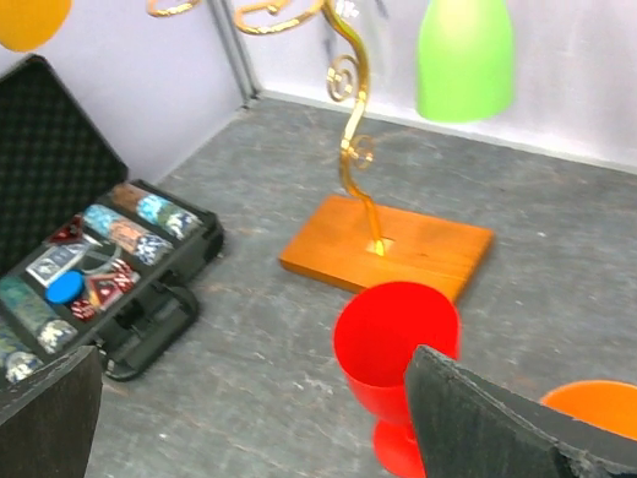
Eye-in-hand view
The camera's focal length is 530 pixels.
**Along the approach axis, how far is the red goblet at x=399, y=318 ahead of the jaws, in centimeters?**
14.8 cm.

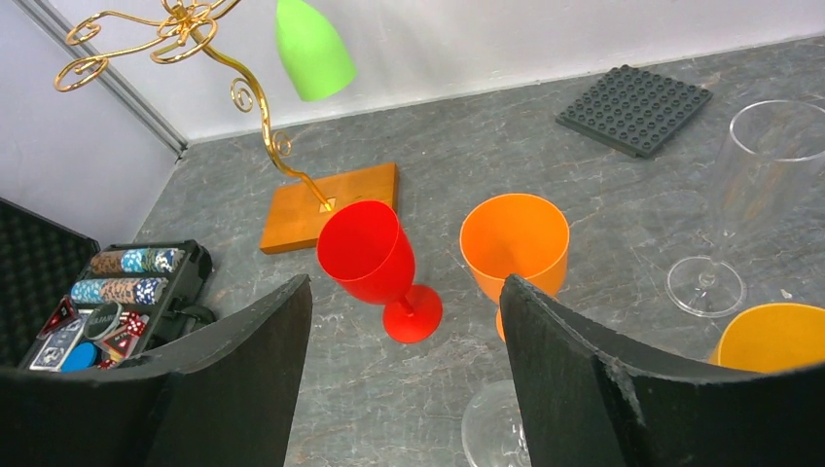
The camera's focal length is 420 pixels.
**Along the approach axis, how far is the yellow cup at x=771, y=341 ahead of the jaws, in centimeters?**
3.1 cm.

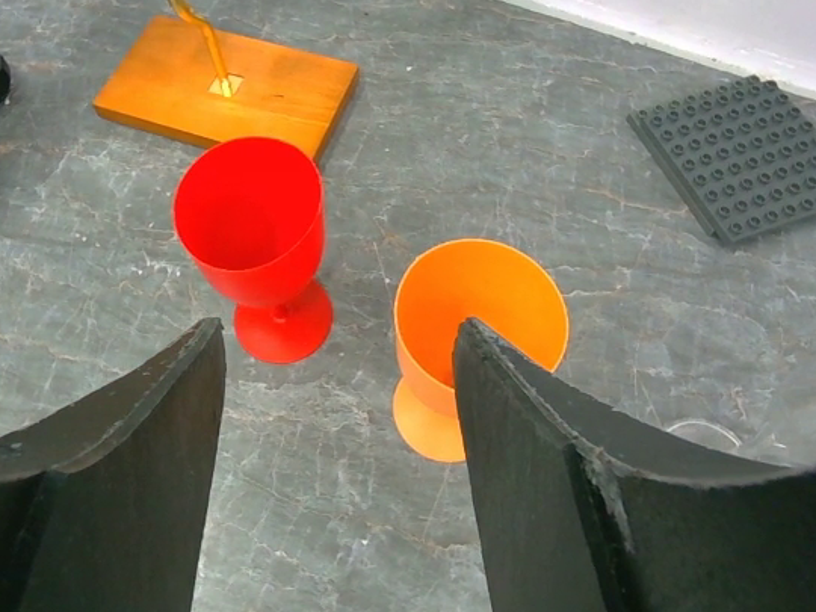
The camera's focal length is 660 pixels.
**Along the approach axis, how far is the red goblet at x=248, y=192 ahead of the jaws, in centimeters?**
19.8 cm.

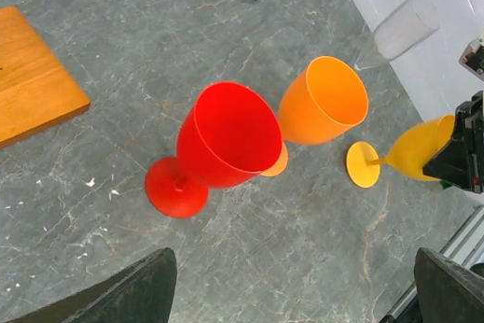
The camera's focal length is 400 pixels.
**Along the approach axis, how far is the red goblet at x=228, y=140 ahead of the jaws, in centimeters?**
22.1 cm.

